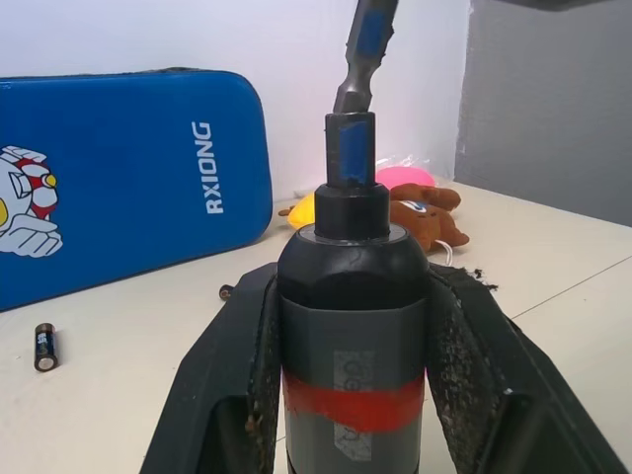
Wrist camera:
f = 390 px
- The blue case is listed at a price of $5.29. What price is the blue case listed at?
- The blue case is listed at $5.29.
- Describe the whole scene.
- A dark gripper is in the foreground of a pale tabletop, with a dark grey and black object with a red band between its fingers. Behind it are a blue case with white lettering, a small battery and some colourful items, including a brown soft toy. The wall behind is white, with a grey surface on the right.
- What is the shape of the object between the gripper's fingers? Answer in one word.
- Cylinder
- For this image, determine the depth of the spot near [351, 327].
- 3.1 inches
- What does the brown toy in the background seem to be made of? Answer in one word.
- Fabric
